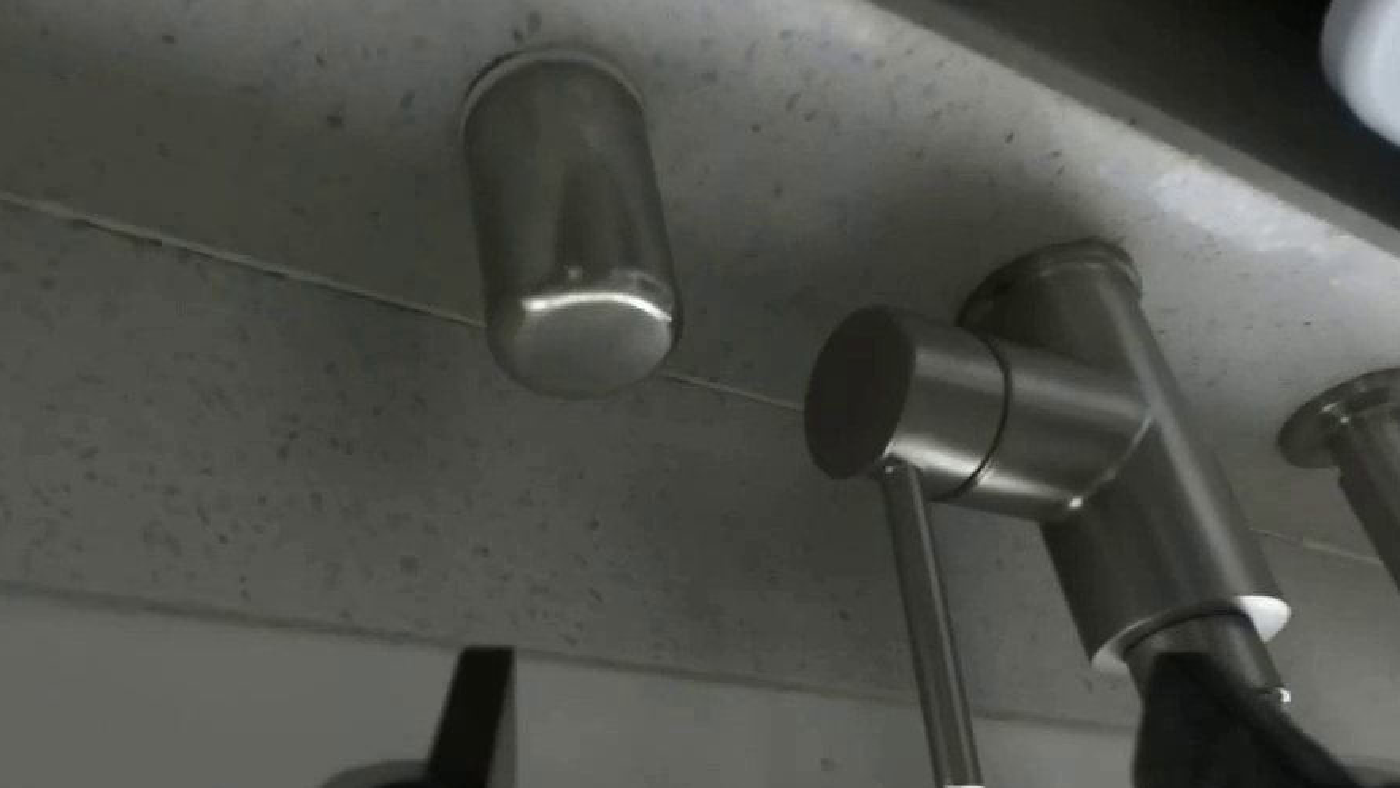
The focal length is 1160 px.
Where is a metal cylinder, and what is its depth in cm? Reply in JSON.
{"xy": [562, 175], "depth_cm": 25.2}
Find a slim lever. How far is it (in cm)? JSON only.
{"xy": [928, 619], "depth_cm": 26.6}
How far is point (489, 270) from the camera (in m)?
0.25
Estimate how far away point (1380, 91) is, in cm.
34.9
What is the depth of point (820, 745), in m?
0.32
